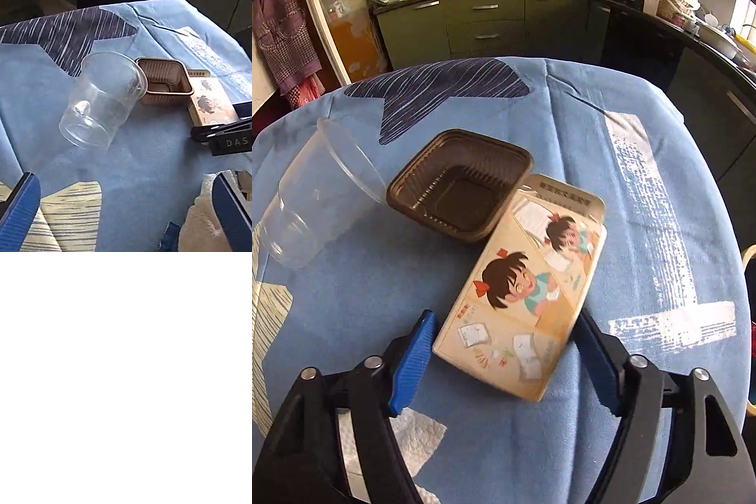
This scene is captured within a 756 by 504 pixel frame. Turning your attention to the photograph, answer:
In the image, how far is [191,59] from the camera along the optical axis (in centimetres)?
41.0

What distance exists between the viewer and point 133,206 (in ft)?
0.820

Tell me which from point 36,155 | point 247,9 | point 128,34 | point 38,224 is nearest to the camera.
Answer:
point 38,224

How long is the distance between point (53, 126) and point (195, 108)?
0.164 metres

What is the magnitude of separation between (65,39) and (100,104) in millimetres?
162

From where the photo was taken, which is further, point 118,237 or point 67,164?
point 67,164

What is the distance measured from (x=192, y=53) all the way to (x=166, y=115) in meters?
0.149

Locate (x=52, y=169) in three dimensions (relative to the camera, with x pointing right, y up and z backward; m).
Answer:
(-0.071, -0.042, -0.261)

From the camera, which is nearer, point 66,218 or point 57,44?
point 66,218

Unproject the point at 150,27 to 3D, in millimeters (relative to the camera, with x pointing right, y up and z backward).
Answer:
(40, 159, -431)

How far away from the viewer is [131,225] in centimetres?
23.8

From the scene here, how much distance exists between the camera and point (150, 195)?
260mm

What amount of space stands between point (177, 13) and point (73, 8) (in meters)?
1.403

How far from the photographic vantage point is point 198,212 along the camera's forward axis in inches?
9.02

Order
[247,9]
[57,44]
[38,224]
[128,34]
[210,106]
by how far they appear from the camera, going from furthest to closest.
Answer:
[247,9], [128,34], [57,44], [210,106], [38,224]

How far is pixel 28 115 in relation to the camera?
0.295m

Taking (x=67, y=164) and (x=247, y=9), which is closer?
(x=67, y=164)

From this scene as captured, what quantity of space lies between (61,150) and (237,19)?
2.833 feet

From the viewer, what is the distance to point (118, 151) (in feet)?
0.938

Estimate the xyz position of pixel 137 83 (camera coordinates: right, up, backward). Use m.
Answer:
(0.011, 0.042, -0.276)

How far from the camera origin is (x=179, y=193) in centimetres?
26.6

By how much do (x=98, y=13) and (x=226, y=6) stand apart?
67.9 centimetres

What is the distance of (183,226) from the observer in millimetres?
227
